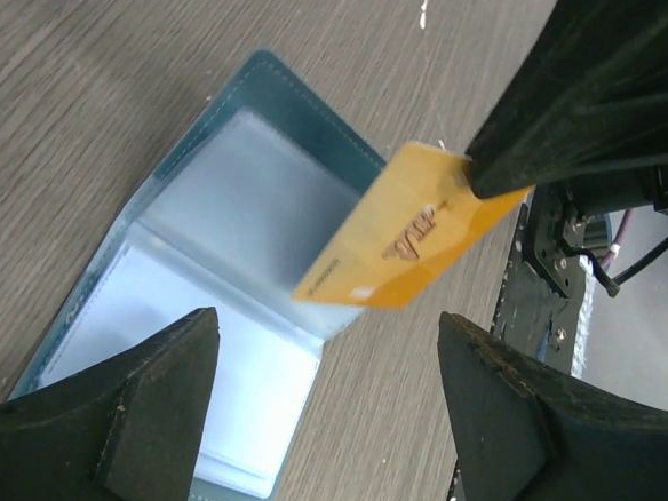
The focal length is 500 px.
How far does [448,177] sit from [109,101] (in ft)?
0.415

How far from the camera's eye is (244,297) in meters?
0.193

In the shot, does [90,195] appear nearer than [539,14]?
Yes

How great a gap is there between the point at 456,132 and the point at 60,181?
0.249 meters

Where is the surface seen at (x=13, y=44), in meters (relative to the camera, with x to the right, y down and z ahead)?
(-0.106, -0.068, 0.164)

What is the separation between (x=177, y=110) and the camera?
200 millimetres

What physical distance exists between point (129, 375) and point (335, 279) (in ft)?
0.328

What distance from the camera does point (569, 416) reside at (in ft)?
0.224

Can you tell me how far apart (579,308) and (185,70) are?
1.181 ft

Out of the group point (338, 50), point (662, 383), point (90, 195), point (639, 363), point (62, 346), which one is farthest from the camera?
point (662, 383)

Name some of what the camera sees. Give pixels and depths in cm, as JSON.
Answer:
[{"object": "open card holder", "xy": [216, 247], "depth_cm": 18.2}, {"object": "orange-gold card", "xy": [410, 227], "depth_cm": 16.4}]

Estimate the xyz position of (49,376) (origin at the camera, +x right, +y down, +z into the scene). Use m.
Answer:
(-0.086, 0.038, 0.148)

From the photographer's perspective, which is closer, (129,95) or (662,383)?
(129,95)

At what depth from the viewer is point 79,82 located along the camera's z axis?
0.176 meters

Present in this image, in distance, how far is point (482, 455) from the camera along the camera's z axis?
0.345ft

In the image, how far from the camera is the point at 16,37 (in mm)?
165

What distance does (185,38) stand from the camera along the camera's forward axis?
207 mm

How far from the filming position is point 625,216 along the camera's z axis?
0.520 metres
